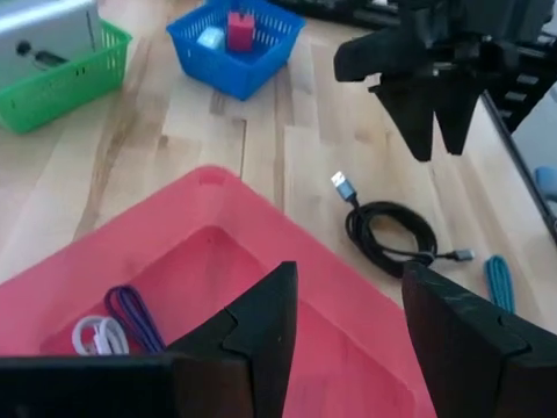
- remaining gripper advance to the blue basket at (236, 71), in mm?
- 350 mm
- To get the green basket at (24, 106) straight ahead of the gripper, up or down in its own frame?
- up
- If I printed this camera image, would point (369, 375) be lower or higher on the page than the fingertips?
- lower
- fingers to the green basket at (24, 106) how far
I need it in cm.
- 37 cm
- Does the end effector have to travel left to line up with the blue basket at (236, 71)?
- yes
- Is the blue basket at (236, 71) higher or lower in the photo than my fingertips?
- higher
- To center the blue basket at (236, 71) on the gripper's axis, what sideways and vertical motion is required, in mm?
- left by 103 mm, up by 61 mm
